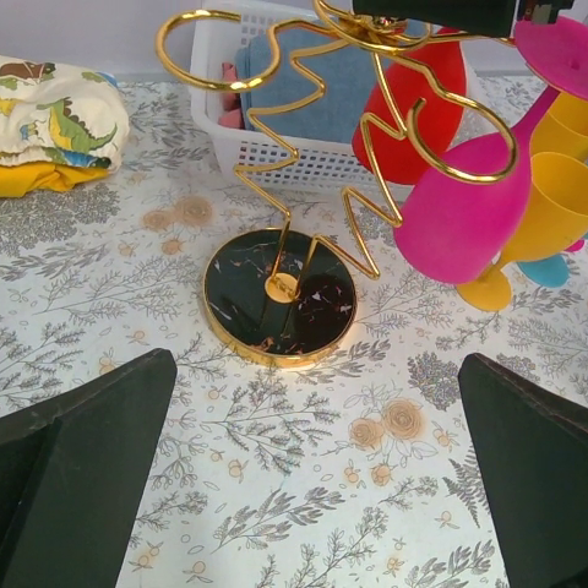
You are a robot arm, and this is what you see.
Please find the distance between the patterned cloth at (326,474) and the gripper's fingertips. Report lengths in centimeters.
28.9 cm
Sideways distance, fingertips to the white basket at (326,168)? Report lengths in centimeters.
0.9 cm right
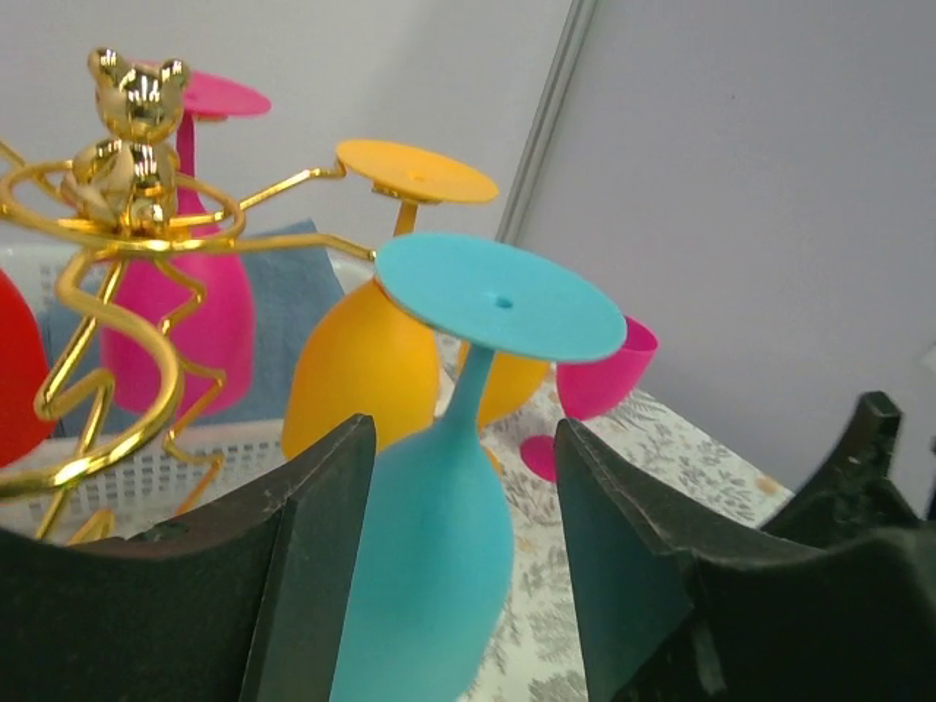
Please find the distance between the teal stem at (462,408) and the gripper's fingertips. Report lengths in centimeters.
3.7 cm
